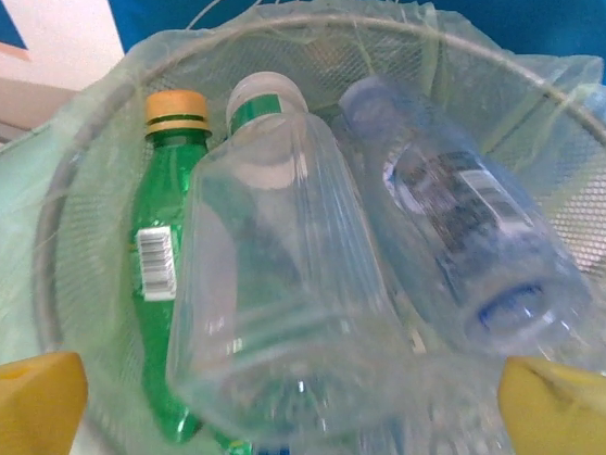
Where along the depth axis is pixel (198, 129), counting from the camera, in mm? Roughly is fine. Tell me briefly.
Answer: About 201 mm.
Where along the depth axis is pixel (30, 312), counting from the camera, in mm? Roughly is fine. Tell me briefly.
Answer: About 161 mm.
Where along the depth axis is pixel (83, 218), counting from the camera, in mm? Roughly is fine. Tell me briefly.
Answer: About 188 mm.
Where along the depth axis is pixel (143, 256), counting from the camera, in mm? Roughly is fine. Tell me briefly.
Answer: About 182 mm.
